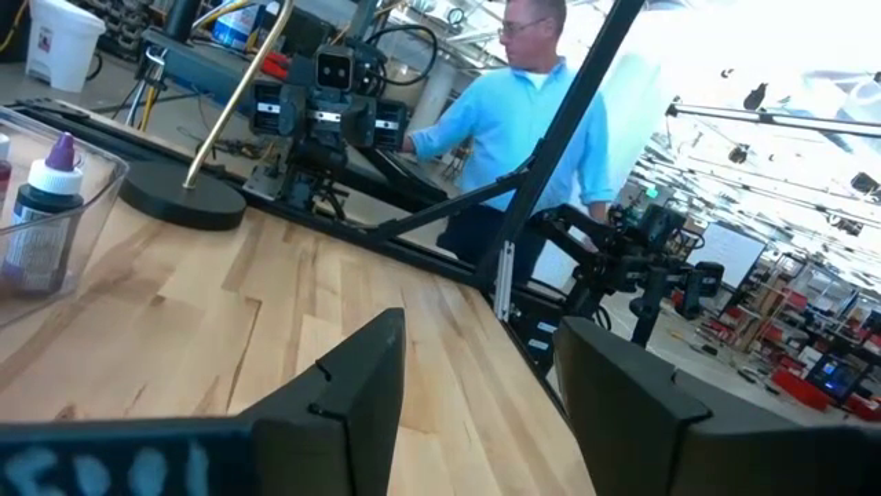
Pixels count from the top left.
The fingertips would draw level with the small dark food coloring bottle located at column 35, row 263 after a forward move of 16.3 centimetres.
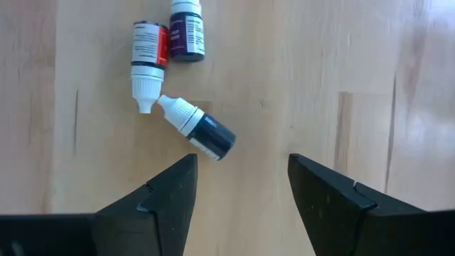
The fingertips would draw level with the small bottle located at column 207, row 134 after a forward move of 2.2 centimetres.
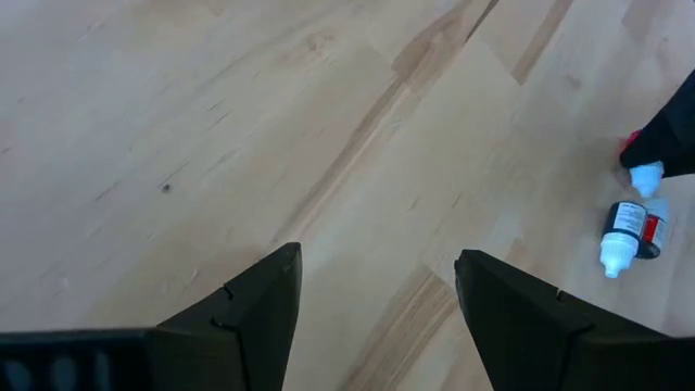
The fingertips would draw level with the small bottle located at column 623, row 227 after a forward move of 9.3 centimetres.
